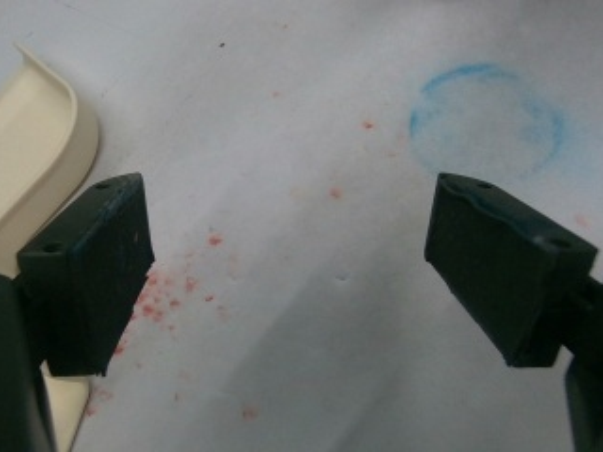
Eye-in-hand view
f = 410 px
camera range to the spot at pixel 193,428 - 12.3 centimetres
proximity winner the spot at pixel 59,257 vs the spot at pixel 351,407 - the spot at pixel 59,257
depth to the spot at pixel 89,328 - 7.5 centimetres
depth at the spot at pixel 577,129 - 13.2 centimetres
